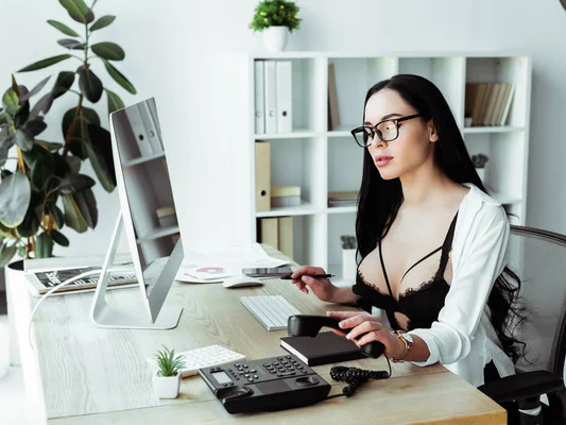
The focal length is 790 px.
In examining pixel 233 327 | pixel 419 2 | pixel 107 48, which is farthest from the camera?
pixel 419 2

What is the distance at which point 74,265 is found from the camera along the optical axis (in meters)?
2.62

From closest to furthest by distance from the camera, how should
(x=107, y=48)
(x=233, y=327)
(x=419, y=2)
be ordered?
(x=233, y=327), (x=107, y=48), (x=419, y=2)

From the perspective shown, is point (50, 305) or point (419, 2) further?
point (419, 2)

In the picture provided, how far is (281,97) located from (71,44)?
0.97 meters

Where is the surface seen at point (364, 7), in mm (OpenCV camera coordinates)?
(417, -1042, 4011)

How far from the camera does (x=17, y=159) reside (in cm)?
347

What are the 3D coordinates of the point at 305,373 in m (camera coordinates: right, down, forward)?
(0.04, 0.31, 1.51)

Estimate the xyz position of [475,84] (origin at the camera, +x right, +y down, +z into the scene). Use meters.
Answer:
(1.01, -0.67, 4.13)

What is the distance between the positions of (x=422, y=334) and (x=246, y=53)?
2.27 meters

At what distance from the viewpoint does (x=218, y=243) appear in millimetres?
3941

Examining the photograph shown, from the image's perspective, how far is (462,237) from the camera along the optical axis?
185 cm

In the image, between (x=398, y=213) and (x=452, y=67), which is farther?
(x=452, y=67)

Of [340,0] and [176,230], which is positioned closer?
[176,230]

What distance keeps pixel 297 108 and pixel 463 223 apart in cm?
227

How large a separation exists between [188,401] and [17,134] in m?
2.11

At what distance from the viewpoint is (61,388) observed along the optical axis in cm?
152

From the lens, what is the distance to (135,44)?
3.74m

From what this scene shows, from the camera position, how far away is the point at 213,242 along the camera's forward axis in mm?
3948

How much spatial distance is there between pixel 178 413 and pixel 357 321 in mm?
394

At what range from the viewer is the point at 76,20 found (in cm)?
337

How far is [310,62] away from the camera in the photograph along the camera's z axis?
3907mm

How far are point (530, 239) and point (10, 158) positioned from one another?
2259mm
